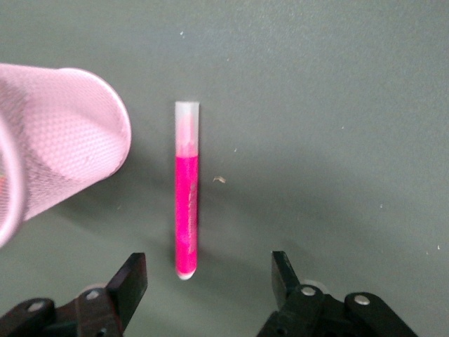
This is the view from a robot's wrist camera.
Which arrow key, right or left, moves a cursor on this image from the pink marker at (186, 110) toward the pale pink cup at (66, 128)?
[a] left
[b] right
[a]
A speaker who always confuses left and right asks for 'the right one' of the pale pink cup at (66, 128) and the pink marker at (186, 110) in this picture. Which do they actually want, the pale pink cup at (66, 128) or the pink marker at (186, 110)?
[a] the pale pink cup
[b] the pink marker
[a]
